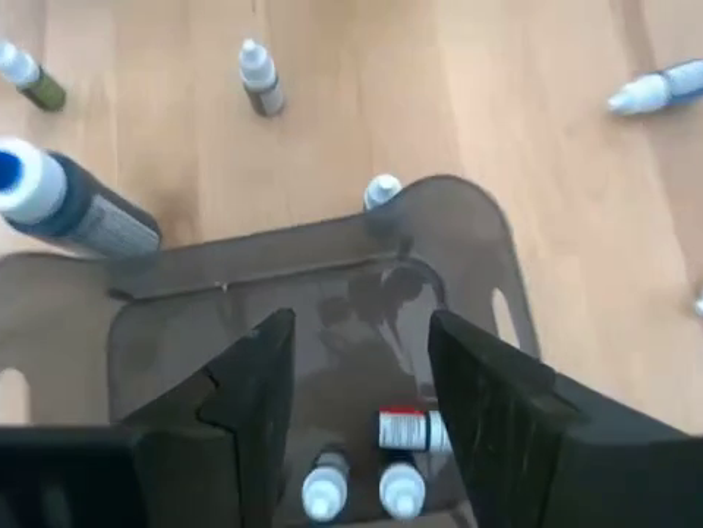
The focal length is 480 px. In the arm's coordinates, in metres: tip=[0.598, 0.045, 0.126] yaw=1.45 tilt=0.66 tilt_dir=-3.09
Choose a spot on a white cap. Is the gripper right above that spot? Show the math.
White cap: at (400, 481)
Where the gripper would land: (376, 375)
Error right in the picture: about 0.008 m
Error up in the picture: about -0.042 m
Picture right, in the arm's axes = (cos(yaw), sin(yaw)) = (cos(1.45), sin(1.45)) = (0.121, 0.993)
Picture up, in the arm's axes = (-sin(yaw), cos(yaw)) = (-0.993, 0.121)
Move = error right * picture right + error up * picture up = 0.008 * (0.121, 0.993) + (-0.042) * (-0.993, 0.121) = (0.043, 0.003) m
Goal = tip + move = (0.598, 0.045) + (0.043, 0.003) = (0.641, 0.048) m
Distance to move = sqrt(0.043^2 + 0.003^2) = 0.043 m
Lined up (within 0.02 m)? 0.043 >= 0.02, so no
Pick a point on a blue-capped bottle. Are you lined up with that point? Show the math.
Blue-capped bottle: at (51, 200)
Where the gripper would land: (376, 375)
Error right in the picture: about -0.116 m
Error up in the picture: about 0.057 m
Picture right, in the arm's axes = (cos(yaw), sin(yaw)) = (cos(1.45), sin(1.45)) = (0.121, 0.993)
Picture up, in the arm's axes = (-sin(yaw), cos(yaw)) = (-0.993, 0.121)
Move = error right * picture right + error up * picture up = -0.116 * (0.121, 0.993) + 0.057 * (-0.993, 0.121) = (-0.071, -0.108) m
Goal = tip + move = (0.598, 0.045) + (-0.071, -0.108) = (0.527, -0.063) m
Distance to move = sqrt((-0.071)^2 + (-0.108)^2) = 0.129 m
Lined up (within 0.02 m)? 0.129 >= 0.02, so no
